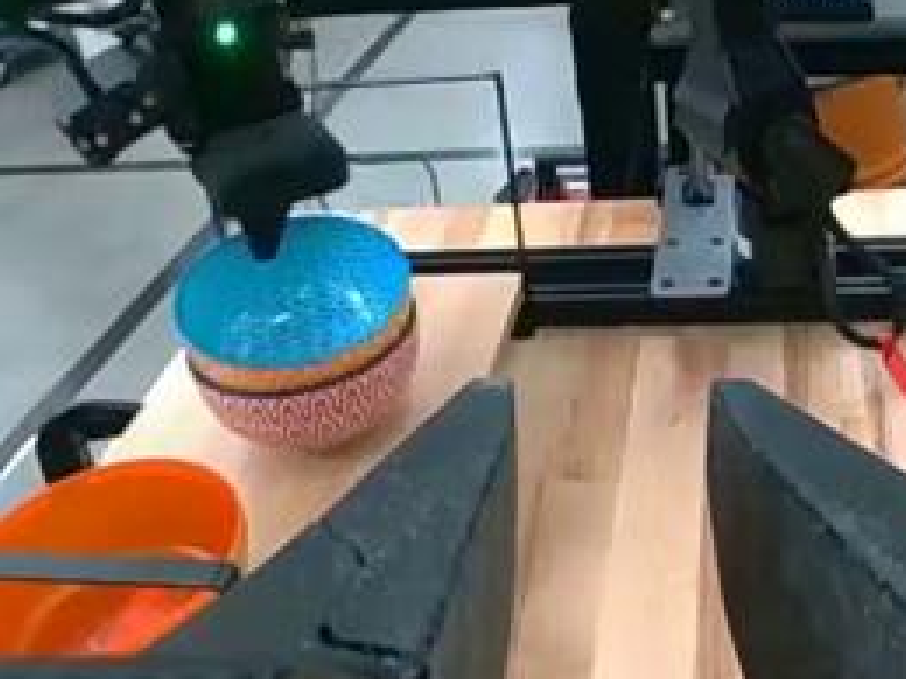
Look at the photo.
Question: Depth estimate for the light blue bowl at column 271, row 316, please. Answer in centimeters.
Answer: about 55 cm

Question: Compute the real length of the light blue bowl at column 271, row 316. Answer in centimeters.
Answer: about 12 cm

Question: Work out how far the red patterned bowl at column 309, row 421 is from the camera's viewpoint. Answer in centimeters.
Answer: about 56 cm

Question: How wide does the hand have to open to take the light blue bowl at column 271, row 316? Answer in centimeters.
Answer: about 6 cm

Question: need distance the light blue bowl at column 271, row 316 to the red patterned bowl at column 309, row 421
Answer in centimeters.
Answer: about 6 cm

